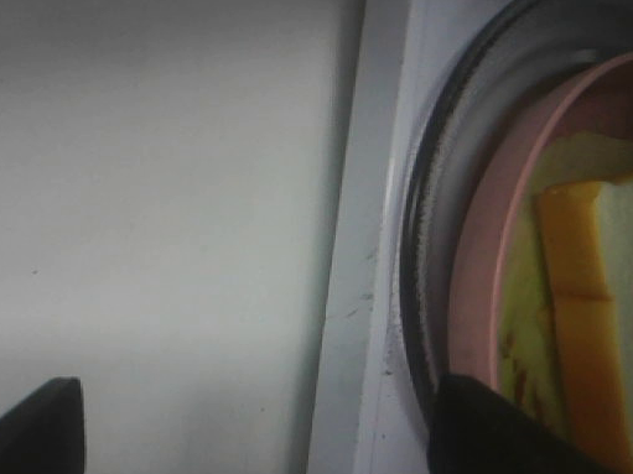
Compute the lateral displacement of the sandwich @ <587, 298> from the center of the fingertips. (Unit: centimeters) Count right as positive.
+11.4

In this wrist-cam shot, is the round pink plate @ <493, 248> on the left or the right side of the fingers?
right

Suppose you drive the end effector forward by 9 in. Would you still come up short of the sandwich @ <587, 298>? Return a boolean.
false

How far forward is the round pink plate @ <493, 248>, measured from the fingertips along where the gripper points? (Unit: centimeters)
9.3

